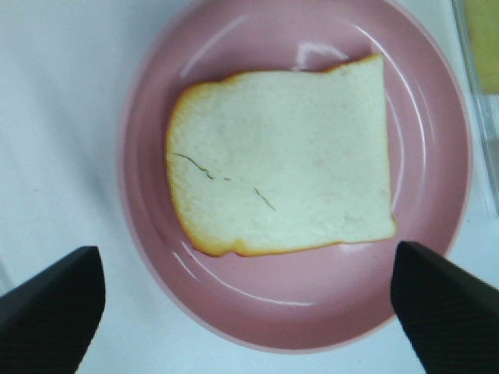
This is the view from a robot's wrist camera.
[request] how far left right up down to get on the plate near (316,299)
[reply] right: 0.045 m, down: 0.093 m
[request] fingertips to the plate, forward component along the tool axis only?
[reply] 0.099 m
